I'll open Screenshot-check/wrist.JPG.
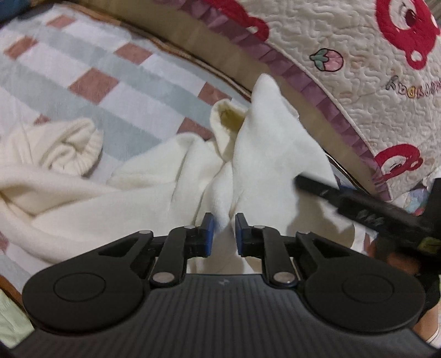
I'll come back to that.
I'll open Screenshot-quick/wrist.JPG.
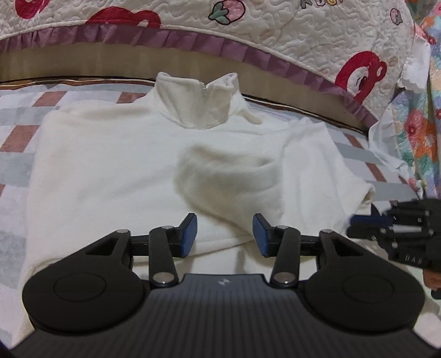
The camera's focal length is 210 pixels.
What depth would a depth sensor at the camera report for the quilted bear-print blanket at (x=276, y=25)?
Depth: 37.9 centimetres.
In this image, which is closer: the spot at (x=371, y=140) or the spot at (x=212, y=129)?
The spot at (x=212, y=129), I think.
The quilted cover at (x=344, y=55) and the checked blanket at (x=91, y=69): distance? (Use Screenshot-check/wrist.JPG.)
My estimate is 53.1 centimetres.
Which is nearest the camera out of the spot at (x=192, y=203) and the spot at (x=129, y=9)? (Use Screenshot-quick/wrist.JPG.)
I'd say the spot at (x=192, y=203).
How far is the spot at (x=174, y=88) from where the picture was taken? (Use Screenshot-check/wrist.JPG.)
Close to 36.9 centimetres.
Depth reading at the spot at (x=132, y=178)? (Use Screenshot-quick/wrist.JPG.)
22.7 centimetres from the camera.
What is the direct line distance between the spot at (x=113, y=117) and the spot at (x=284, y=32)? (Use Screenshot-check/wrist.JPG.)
roughly 38.5 centimetres
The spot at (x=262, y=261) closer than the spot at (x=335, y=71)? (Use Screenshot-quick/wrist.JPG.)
Yes
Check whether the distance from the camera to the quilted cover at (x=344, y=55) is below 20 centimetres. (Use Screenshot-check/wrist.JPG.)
No
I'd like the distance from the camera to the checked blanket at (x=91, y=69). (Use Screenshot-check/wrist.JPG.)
I'd say 28.3 centimetres.
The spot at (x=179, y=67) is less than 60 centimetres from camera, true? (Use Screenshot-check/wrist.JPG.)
Yes
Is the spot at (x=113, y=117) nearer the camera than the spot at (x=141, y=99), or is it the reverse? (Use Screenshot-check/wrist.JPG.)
Going with the spot at (x=113, y=117).
